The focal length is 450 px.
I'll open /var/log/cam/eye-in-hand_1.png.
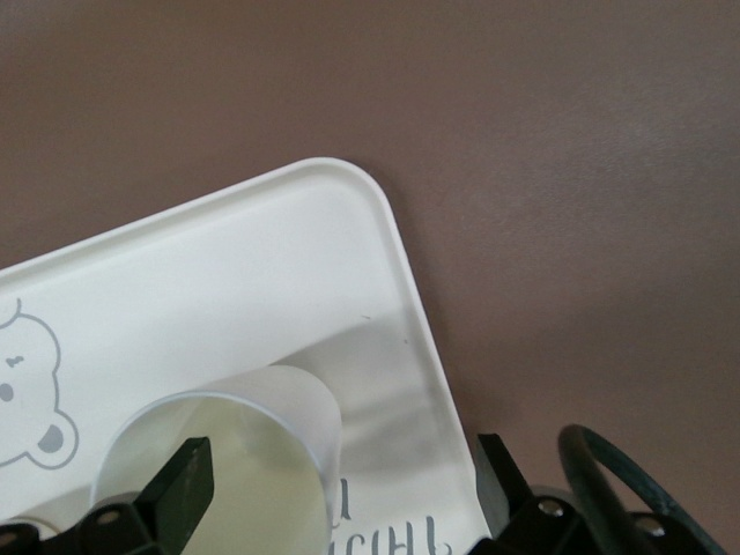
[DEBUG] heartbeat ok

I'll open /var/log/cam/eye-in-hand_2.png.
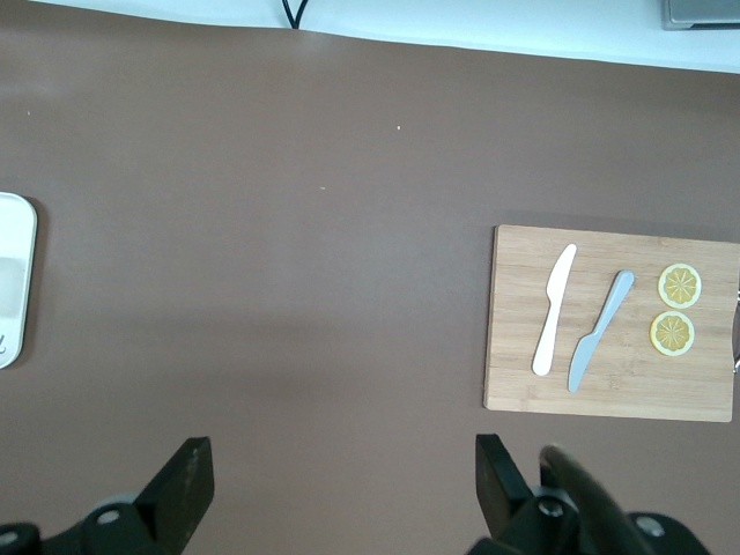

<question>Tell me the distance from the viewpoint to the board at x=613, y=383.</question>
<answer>577 mm</answer>
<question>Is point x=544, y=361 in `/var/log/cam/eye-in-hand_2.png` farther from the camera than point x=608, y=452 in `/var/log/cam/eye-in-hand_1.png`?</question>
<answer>Yep</answer>
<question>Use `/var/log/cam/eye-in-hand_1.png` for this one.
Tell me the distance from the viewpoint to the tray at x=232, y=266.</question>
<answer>220 mm</answer>
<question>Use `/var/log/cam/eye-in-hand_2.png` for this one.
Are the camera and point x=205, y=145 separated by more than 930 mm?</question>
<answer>Nope</answer>
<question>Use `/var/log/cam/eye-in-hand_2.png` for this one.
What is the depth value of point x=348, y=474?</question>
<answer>573 mm</answer>
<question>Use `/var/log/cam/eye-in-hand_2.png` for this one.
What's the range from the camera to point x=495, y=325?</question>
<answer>571 mm</answer>
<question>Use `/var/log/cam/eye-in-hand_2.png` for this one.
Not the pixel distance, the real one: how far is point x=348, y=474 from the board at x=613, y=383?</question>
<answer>363 mm</answer>
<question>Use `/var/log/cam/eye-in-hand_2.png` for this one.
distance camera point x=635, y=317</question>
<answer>579 mm</answer>
